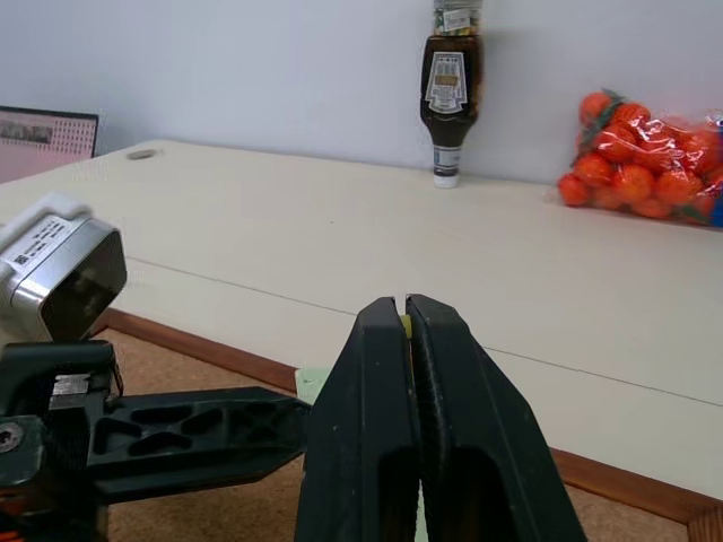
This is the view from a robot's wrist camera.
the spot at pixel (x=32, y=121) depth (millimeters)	919
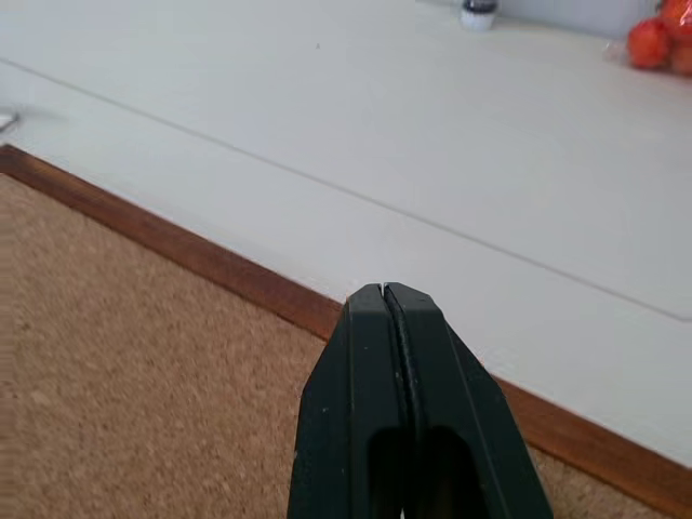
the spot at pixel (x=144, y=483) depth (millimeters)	126
